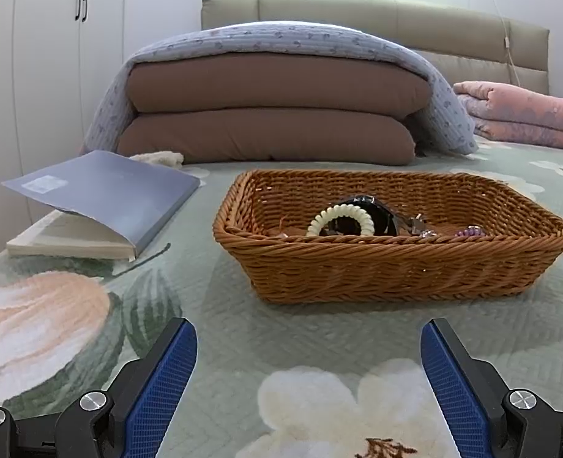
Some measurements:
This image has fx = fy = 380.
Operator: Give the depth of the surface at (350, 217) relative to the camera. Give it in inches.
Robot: Maybe 11.7 in.
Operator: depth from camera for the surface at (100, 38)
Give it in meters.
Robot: Its depth is about 1.568 m.
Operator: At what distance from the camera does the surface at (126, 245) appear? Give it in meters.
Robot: Its depth is about 0.344 m.
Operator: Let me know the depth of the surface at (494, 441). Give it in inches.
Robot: Roughly 2.4 in.
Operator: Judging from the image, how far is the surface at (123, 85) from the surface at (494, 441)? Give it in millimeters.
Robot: approx 799 mm
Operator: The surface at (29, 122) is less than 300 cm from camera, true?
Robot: yes
